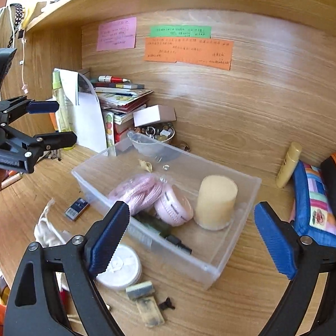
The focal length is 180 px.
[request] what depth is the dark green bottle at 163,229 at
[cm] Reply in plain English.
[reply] Approximately 21.4 cm.
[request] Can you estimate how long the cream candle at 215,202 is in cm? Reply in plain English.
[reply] That's around 8.5 cm.
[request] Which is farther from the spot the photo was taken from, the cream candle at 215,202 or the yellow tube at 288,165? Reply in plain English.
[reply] The more distant is the yellow tube.
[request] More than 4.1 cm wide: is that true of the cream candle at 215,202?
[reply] Yes.
